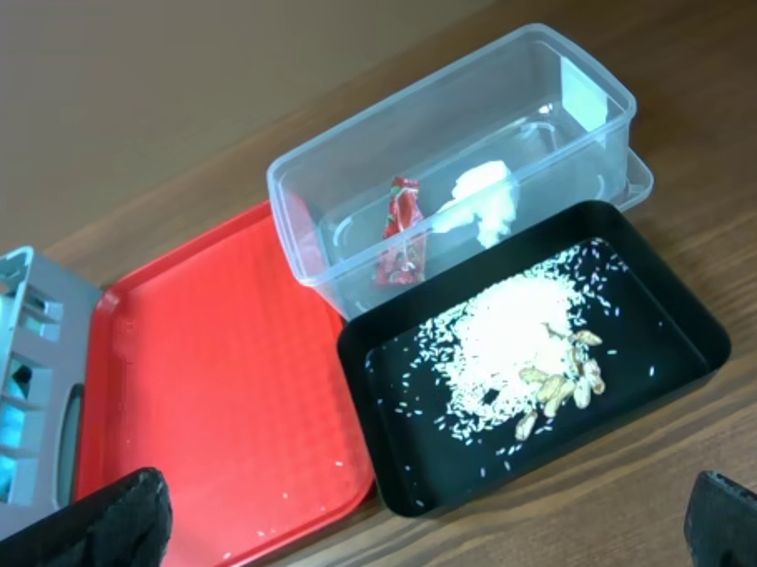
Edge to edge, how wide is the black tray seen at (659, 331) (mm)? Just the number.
183
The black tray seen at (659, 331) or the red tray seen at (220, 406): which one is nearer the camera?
black tray
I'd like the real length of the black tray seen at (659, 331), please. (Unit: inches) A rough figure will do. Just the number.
11
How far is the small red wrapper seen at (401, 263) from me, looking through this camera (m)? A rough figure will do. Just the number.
0.46
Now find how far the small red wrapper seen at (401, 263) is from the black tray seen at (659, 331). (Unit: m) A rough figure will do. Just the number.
0.21
